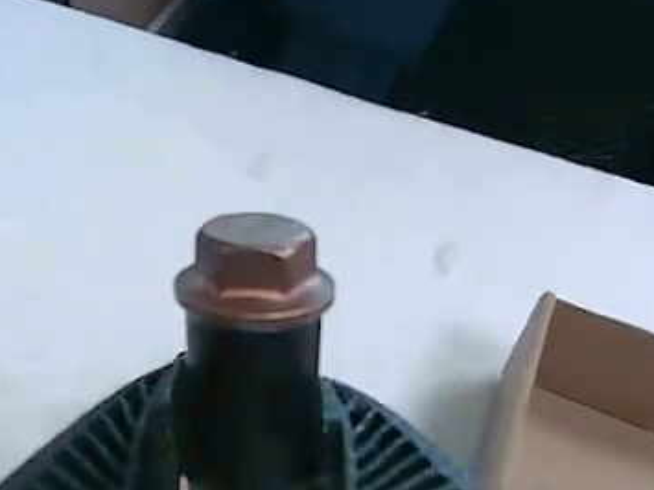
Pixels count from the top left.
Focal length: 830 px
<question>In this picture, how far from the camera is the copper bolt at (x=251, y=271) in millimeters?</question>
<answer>112 millimeters</answer>
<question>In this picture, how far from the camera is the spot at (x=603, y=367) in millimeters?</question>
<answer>347 millimeters</answer>
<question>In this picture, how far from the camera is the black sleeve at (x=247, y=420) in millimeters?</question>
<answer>117 millimeters</answer>
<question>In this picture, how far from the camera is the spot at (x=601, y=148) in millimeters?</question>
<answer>804 millimeters</answer>
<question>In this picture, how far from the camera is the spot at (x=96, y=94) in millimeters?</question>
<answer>494 millimeters</answer>
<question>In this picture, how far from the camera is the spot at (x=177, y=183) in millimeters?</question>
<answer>441 millimeters</answer>
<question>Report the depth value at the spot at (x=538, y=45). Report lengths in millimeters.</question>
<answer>725 millimeters</answer>
